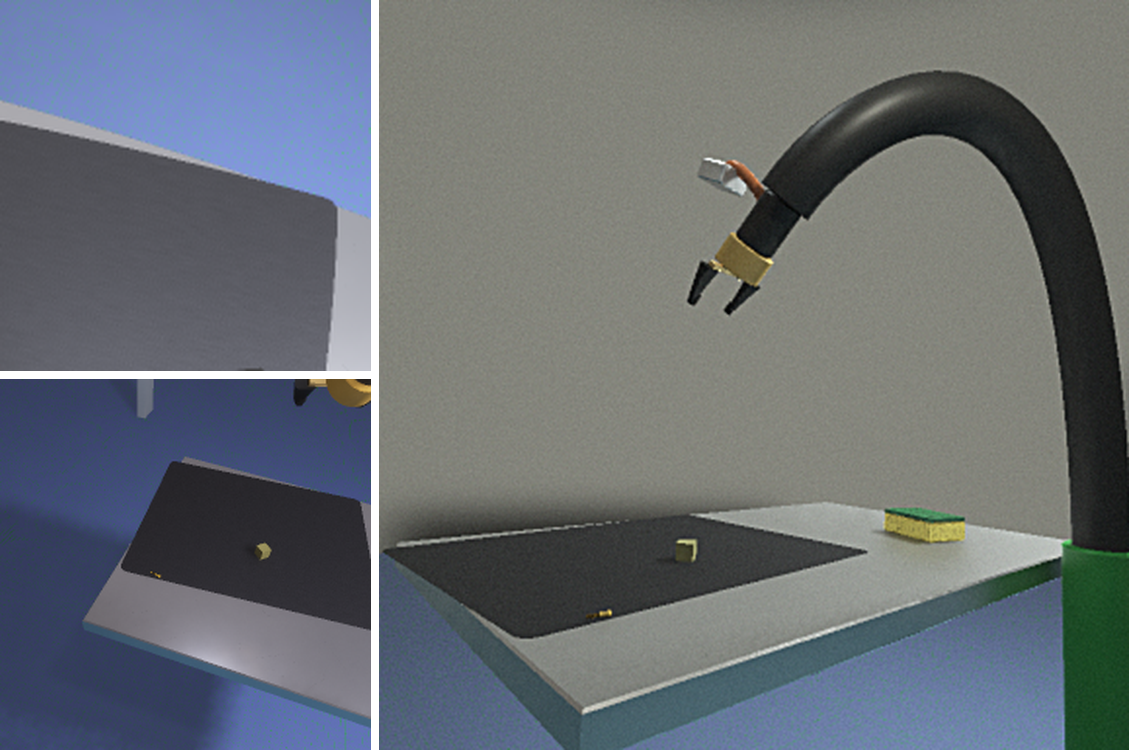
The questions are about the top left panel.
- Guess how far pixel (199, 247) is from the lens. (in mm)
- It's roughly 479mm from the lens.
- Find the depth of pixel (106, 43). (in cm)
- About 173.0cm from the camera.
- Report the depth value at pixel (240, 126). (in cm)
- It's 165.8cm away.
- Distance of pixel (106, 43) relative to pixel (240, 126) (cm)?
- About 55.3cm, straight-line.
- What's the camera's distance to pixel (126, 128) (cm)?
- 157.2cm, roughly.
